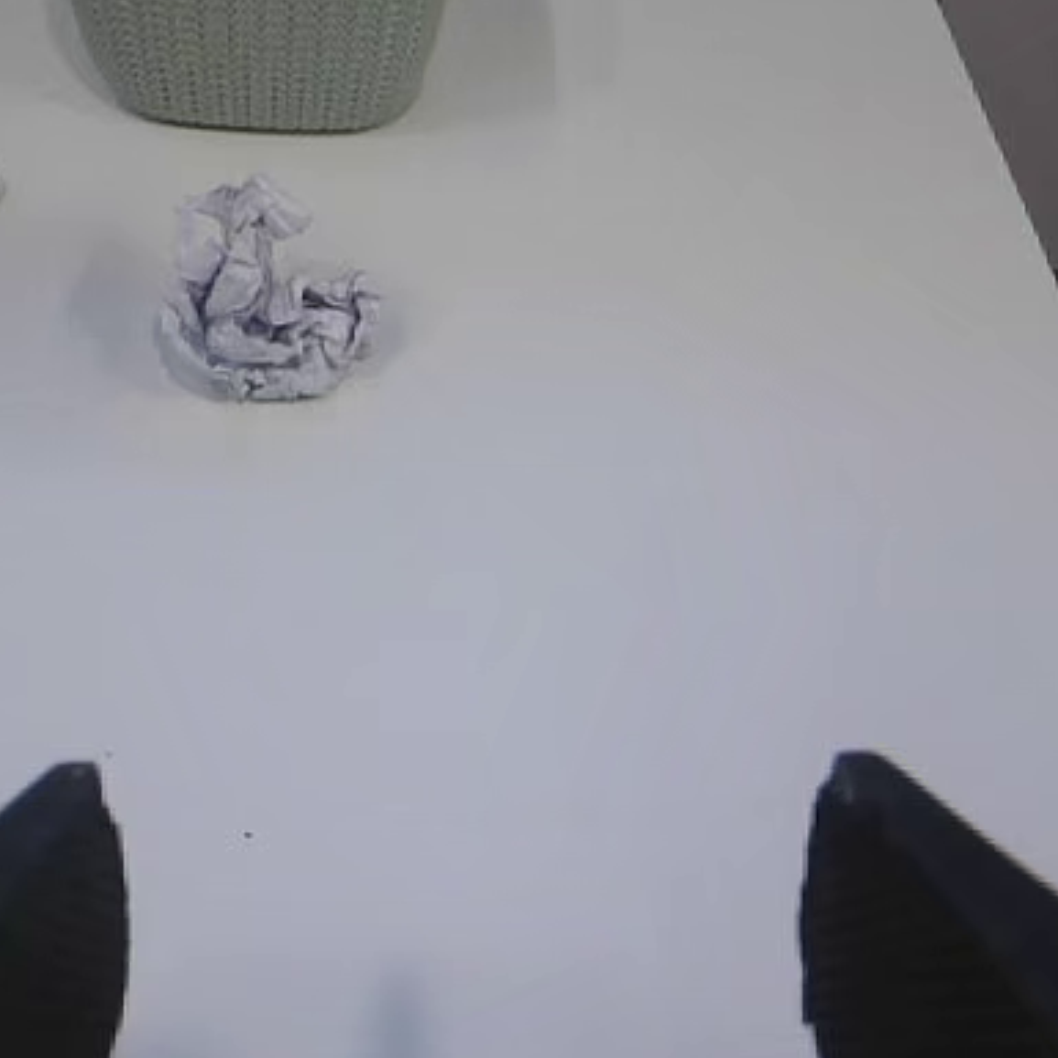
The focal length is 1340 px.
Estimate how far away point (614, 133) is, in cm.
56.0
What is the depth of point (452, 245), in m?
0.504
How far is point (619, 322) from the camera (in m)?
0.486
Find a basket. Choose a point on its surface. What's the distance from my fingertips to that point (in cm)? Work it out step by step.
Where the fingertips would meet: pixel (459, 795), depth ≈ 12.1 cm
Basket: pixel (251, 17), depth ≈ 48.1 cm
Forward = object depth - fingertip depth = 48.1 - 12.1 = 36.0 cm
Right of the fingertips ≈ -7.7 cm
Down from the fingertips ≈ -20.1 cm
Total distance = sqrt(forward^2 + right^2 + down^2) = sqrt(36.0^2 + (-7.7)^2 + (-20.1)^2) = 41.9 cm
